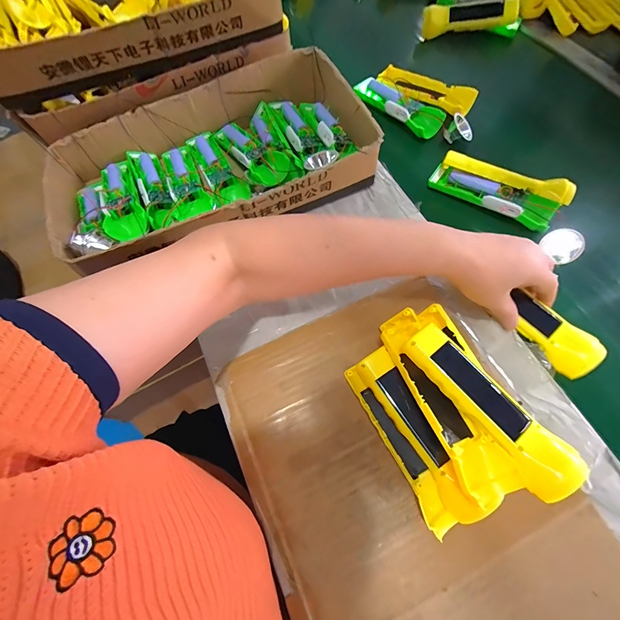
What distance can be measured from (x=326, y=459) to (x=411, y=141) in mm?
478

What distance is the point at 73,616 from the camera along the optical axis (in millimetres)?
151

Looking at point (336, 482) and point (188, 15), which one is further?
point (188, 15)

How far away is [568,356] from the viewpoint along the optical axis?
0.338 metres

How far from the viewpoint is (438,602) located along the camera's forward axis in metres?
0.264

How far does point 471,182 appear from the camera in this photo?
1.393ft

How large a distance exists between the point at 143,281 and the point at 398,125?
473mm

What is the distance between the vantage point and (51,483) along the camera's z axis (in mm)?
145

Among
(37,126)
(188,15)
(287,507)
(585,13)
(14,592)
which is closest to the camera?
(14,592)

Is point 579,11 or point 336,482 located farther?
point 579,11

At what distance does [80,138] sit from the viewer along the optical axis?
44.0 centimetres

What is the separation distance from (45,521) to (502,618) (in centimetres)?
34.2

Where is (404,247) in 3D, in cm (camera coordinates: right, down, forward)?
(8.5, -5.6, 28.1)

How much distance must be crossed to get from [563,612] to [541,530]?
57mm

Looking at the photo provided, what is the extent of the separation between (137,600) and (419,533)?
22.7 cm

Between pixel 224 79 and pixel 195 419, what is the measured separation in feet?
1.729

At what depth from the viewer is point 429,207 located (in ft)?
1.596

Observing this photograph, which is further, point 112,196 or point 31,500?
point 112,196

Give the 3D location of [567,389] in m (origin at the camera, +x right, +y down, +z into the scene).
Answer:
(0.684, 0.210, 0.832)

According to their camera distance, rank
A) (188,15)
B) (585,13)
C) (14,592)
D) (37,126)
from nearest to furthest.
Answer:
(14,592), (188,15), (37,126), (585,13)

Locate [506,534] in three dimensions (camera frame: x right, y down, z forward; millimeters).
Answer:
(178, 203, 283)

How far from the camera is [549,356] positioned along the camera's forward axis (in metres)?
0.349

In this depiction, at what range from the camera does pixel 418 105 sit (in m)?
0.495
